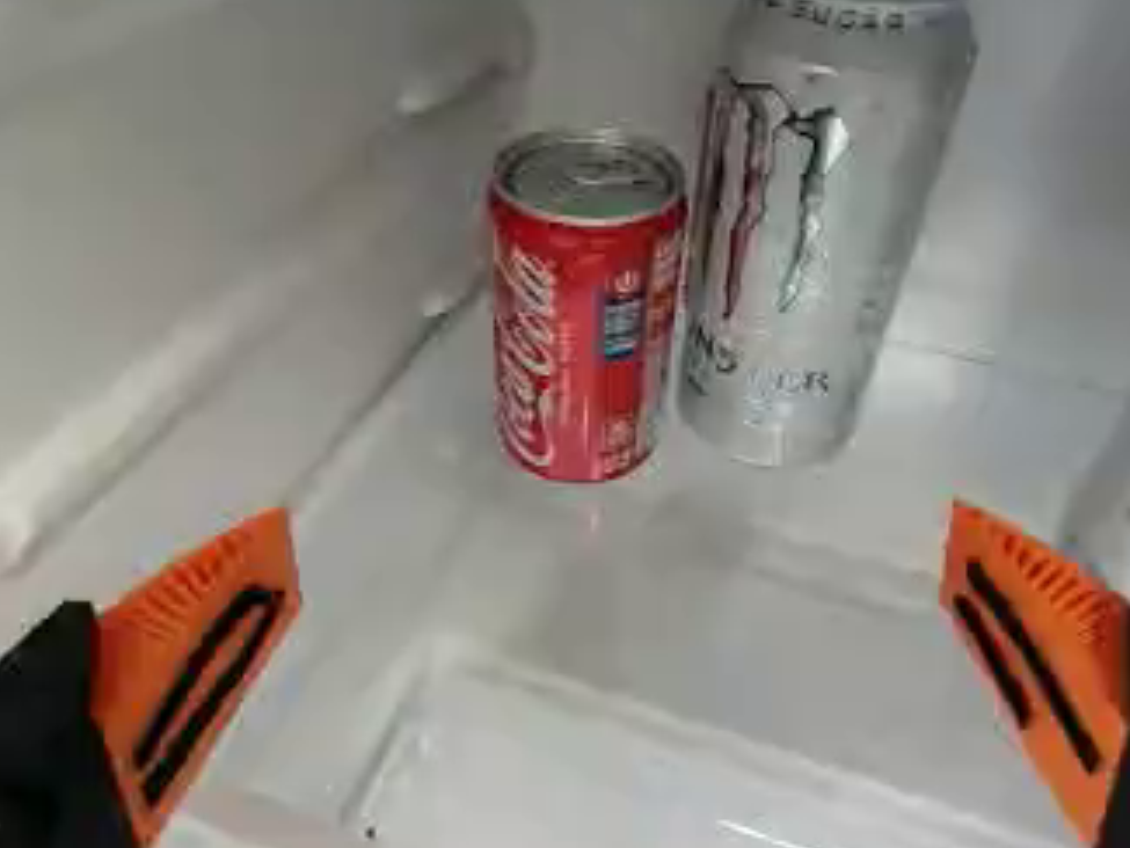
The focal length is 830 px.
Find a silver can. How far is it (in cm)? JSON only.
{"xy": [832, 213], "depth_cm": 21.8}
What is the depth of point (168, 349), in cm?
19.7
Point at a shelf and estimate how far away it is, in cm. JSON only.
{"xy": [613, 762], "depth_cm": 36.8}
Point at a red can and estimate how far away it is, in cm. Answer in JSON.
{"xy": [585, 314], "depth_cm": 22.2}
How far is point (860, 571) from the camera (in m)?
0.42
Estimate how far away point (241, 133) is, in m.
0.20
